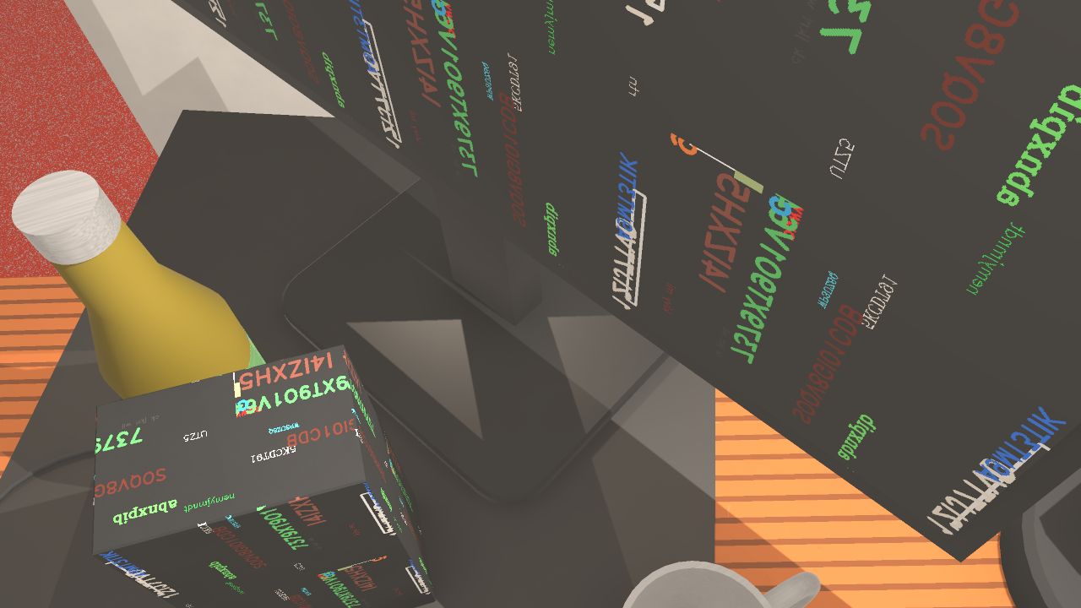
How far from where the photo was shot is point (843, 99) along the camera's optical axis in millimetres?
216

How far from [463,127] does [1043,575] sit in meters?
0.346

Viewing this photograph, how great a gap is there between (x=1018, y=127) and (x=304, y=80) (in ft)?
1.243

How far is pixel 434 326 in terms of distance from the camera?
1.713 feet

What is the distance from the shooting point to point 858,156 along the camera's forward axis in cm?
22.5

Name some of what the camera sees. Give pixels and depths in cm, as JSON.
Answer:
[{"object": "box", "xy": [259, 492], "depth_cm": 29.8}]

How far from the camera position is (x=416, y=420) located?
48.7 cm

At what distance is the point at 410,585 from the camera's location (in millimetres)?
407

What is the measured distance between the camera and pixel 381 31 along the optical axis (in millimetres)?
368

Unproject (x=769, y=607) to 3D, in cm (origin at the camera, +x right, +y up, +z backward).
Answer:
(9.4, -12.4, -34.3)

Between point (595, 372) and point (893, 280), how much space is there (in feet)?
0.872

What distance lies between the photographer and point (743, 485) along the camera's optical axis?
0.467 meters

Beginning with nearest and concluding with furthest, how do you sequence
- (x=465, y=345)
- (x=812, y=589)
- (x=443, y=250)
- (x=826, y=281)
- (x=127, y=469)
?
1. (x=826, y=281)
2. (x=127, y=469)
3. (x=812, y=589)
4. (x=465, y=345)
5. (x=443, y=250)

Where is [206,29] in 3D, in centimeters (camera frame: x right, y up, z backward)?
(-28.6, 23.5, -71.7)

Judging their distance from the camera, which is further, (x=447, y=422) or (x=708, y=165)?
(x=447, y=422)

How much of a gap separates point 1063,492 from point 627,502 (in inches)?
8.64

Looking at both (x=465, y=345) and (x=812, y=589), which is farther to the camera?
(x=465, y=345)

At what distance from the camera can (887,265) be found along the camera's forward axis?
0.245 metres
